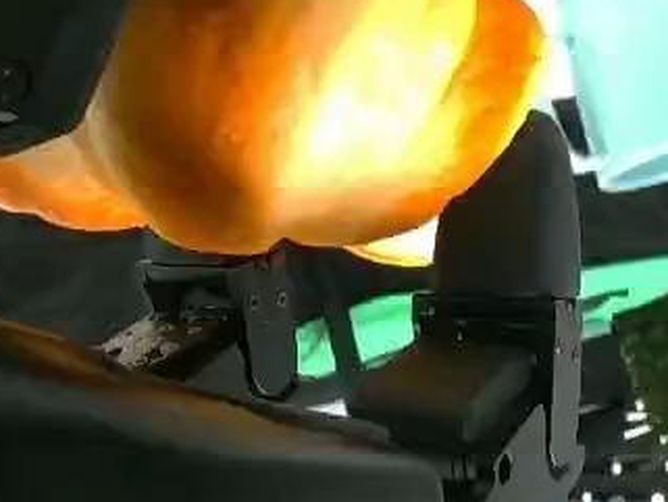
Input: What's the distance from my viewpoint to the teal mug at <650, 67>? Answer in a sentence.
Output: From the viewpoint of this photo, the teal mug at <650, 67> is 13.4 inches away.
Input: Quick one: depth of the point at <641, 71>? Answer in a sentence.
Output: The picture puts the point at <641, 71> at a depth of 13.5 inches.
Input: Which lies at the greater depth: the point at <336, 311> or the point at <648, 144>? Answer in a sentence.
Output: Between the point at <648, 144> and the point at <336, 311>, the one that lies farther from the camera is the point at <336, 311>.
